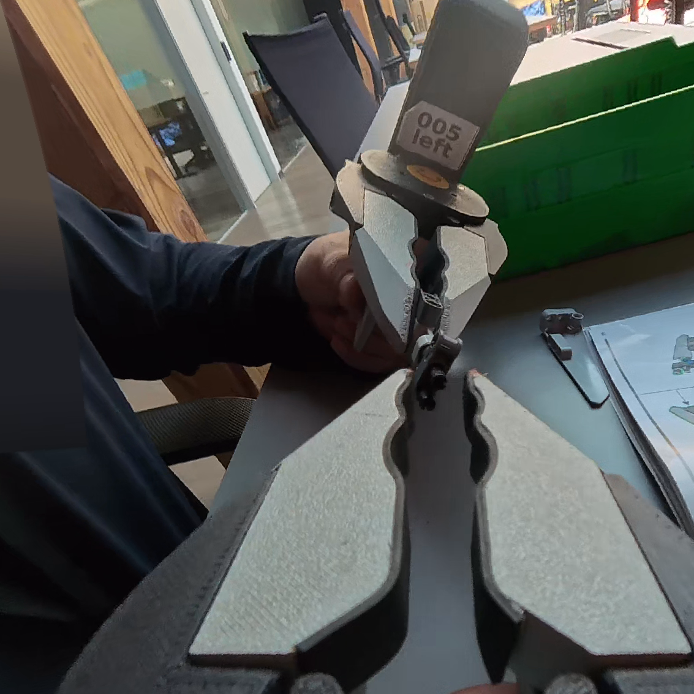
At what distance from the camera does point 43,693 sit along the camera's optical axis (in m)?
0.251

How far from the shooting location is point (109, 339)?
1.372ft

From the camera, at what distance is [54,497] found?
0.288m

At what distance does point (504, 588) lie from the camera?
0.064m

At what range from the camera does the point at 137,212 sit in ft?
3.156

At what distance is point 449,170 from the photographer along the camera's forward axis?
0.300 m

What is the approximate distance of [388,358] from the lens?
1.012 ft

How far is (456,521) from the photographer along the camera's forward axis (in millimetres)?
216

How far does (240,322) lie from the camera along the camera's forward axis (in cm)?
39.6

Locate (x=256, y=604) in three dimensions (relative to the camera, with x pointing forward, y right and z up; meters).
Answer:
(0.069, -0.012, -0.037)

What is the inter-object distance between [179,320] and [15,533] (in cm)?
18.8

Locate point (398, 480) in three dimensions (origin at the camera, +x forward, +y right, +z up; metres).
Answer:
(0.094, 0.011, -0.027)

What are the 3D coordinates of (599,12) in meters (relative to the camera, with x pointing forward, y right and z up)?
(4.976, 2.537, 3.192)
